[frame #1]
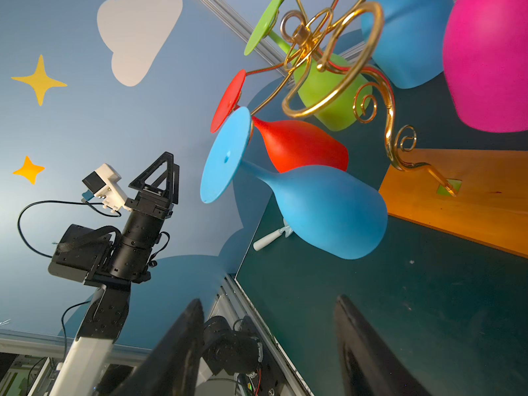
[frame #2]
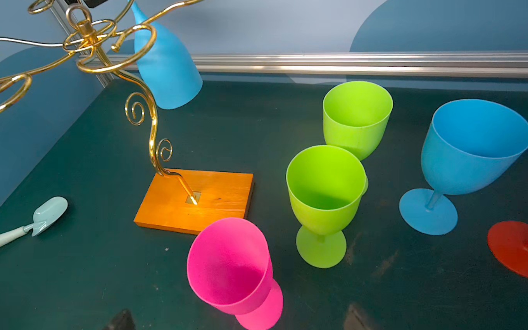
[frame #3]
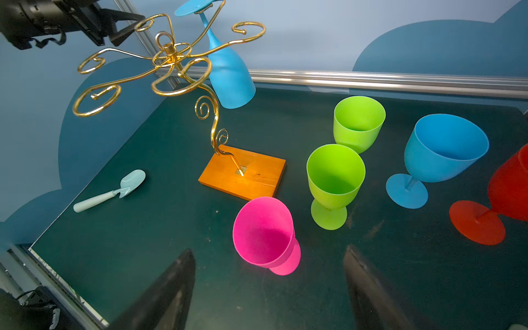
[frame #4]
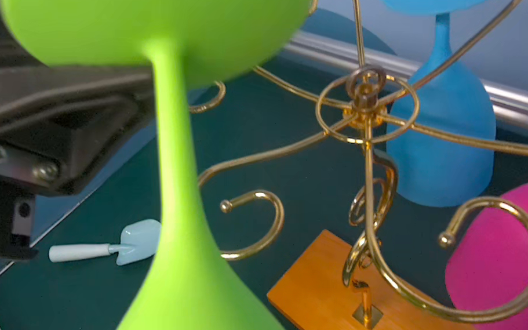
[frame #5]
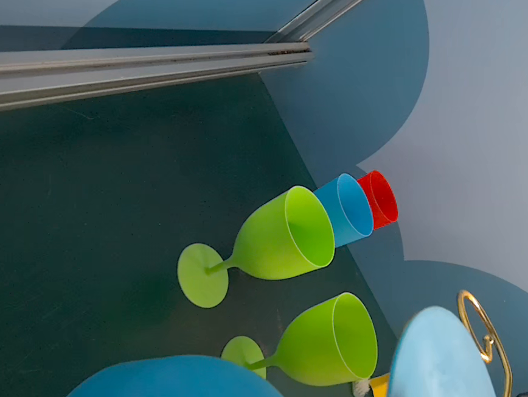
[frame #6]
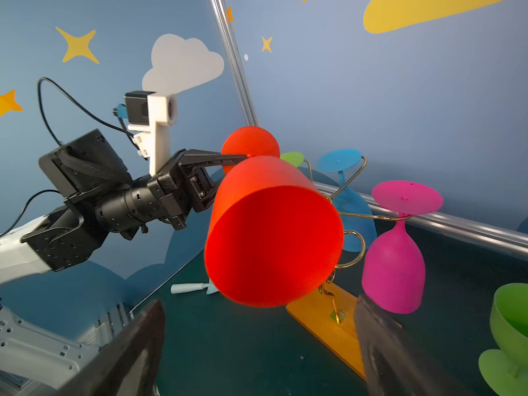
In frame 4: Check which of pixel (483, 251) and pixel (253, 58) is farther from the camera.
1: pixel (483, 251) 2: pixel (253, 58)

1

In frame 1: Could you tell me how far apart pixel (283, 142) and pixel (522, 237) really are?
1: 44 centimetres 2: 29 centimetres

2

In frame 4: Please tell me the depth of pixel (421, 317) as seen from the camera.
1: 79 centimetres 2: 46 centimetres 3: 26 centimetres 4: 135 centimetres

2

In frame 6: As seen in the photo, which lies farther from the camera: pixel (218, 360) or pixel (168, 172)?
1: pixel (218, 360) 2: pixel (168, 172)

1

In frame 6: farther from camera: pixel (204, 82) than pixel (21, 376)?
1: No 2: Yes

2

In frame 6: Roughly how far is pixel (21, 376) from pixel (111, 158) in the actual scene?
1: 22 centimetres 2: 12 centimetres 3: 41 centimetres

3

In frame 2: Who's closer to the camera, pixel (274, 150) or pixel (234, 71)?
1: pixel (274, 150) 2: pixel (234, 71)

1

